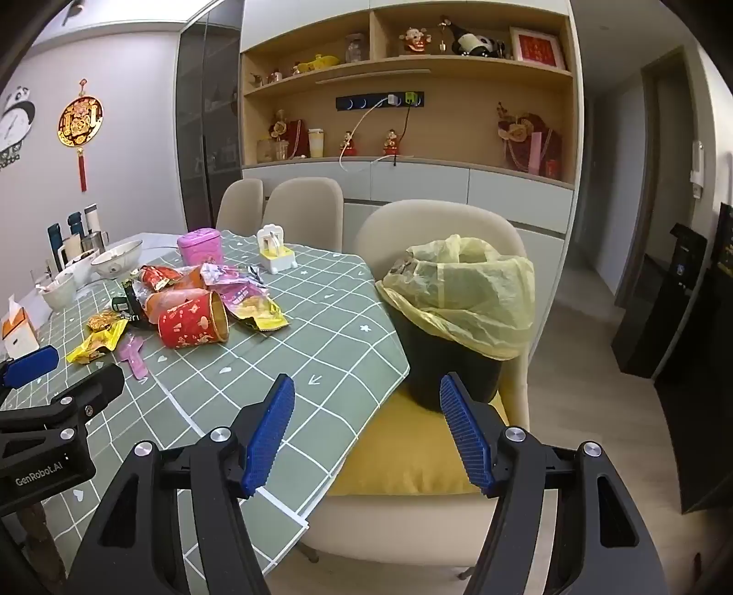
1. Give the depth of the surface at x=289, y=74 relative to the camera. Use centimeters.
Around 122.2 centimeters.
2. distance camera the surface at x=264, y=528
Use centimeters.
Looks like 14.7 centimeters.
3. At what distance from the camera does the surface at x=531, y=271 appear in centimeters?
Depth: 40.2 centimeters.
